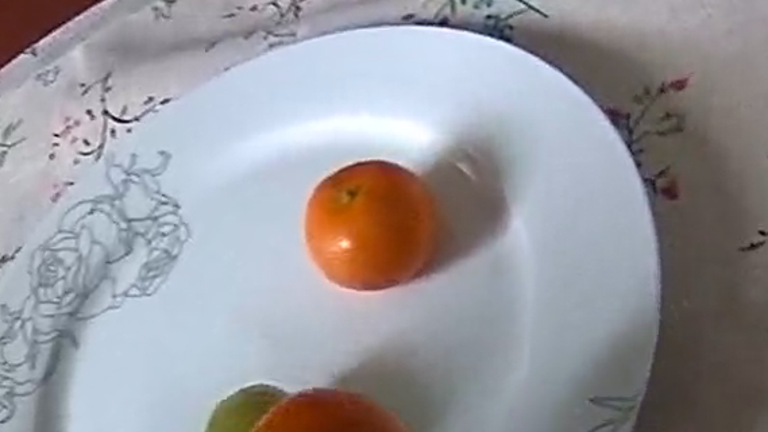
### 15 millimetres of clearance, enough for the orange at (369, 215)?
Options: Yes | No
No

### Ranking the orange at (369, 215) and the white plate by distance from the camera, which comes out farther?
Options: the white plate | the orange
the white plate

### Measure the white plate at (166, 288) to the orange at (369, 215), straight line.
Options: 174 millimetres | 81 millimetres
81 millimetres

